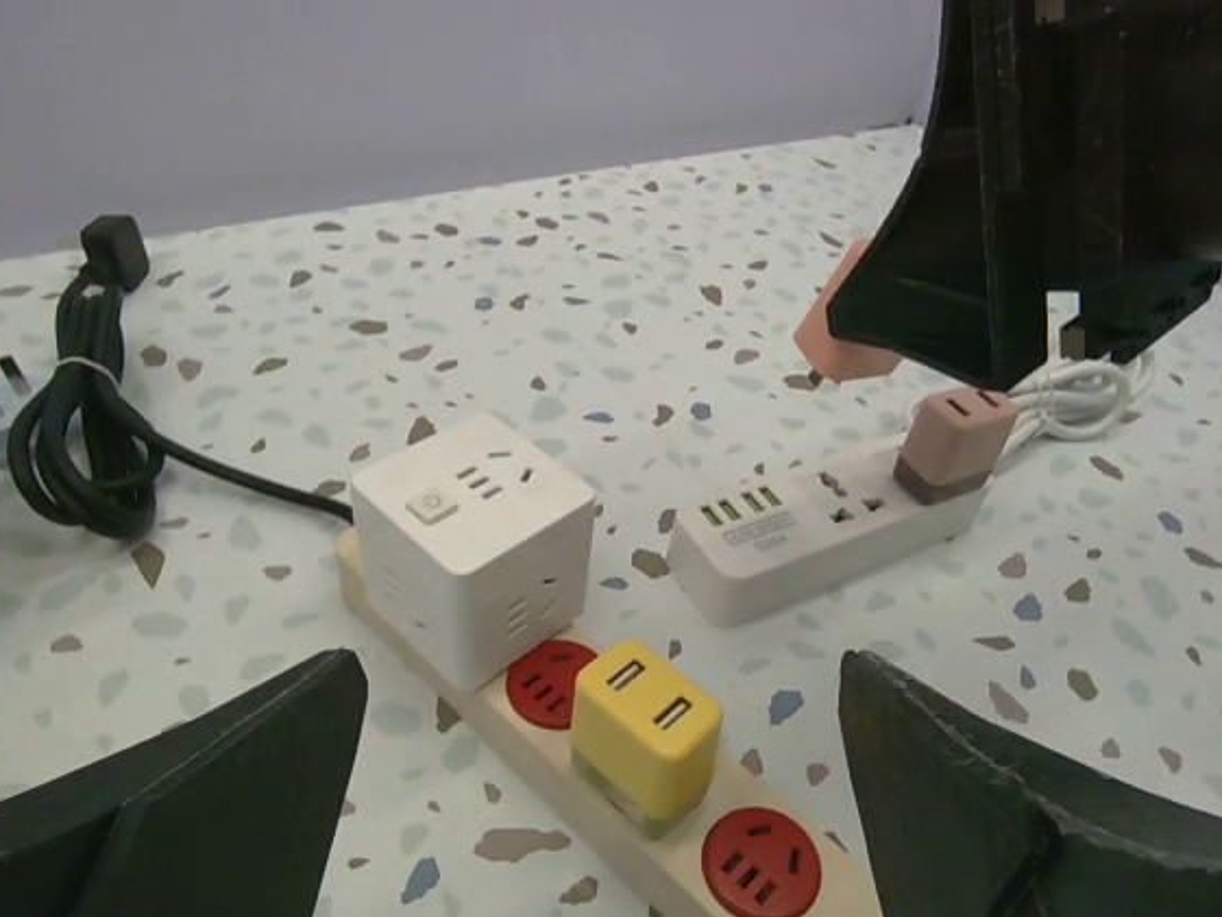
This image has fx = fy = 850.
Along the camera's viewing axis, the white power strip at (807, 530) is 36 cm out.
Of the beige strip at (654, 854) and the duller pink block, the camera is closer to the beige strip.
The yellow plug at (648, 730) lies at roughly 23 cm from the camera.
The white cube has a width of 8 cm.
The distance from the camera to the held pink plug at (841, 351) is 29 cm.
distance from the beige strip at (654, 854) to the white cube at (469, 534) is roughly 11 cm
